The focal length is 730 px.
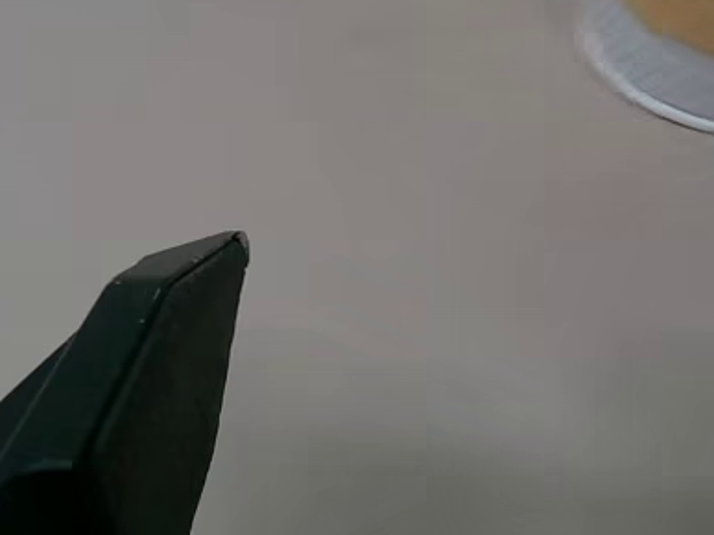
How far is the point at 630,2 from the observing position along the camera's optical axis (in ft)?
0.548

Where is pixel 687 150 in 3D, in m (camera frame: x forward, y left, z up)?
(0.154, -0.073, 0.026)

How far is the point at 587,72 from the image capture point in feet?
0.559

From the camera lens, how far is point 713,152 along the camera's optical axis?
0.501 feet

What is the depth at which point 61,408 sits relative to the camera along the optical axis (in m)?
0.065

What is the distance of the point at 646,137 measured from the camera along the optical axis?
0.158 meters

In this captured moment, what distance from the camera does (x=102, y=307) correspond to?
0.074 m

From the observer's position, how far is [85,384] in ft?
0.217

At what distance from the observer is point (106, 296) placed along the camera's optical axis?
0.247ft

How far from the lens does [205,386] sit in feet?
0.279
